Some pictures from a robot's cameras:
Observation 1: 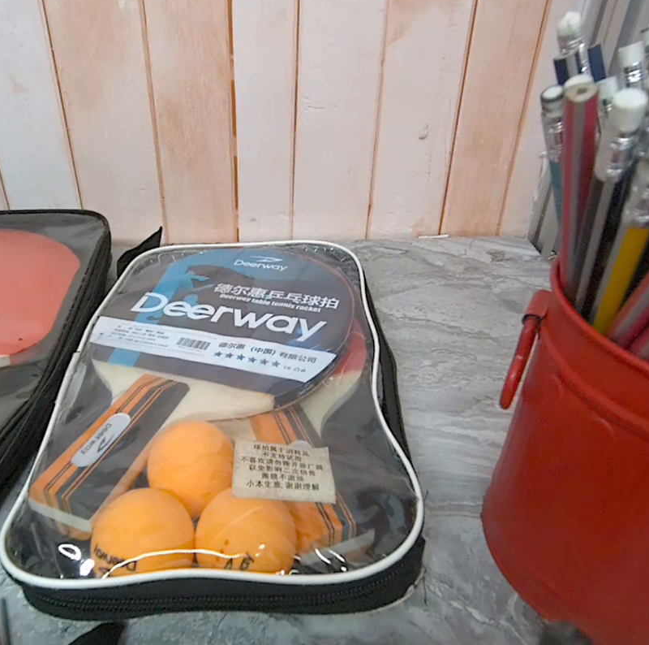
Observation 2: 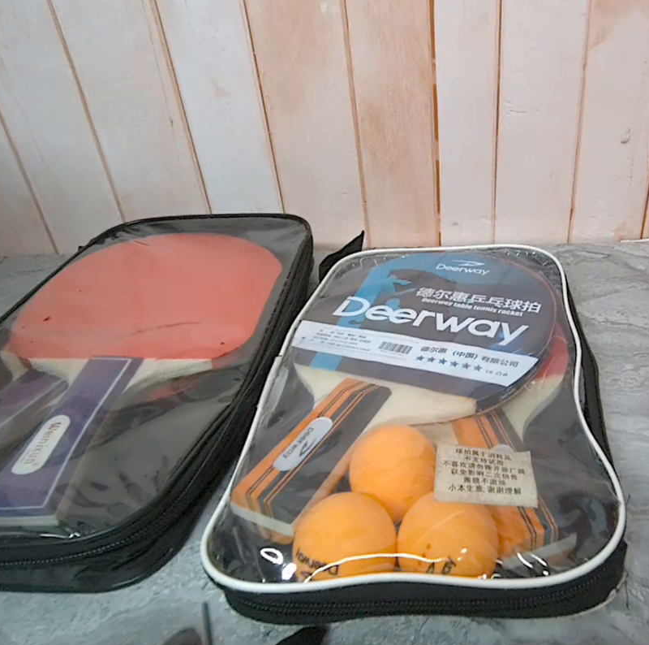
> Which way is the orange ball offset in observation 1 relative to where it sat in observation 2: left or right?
Left
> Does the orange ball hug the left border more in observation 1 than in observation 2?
Yes
